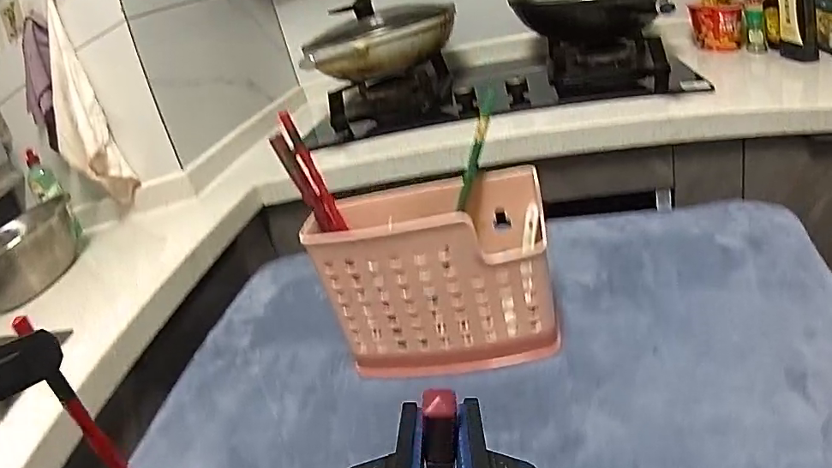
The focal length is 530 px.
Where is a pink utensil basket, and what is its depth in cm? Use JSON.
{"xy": [430, 287], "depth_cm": 41.0}
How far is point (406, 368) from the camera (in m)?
0.465
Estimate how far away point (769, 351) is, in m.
0.376
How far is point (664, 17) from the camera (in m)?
1.099
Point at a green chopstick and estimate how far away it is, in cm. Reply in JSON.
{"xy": [469, 178], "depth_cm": 40.8}
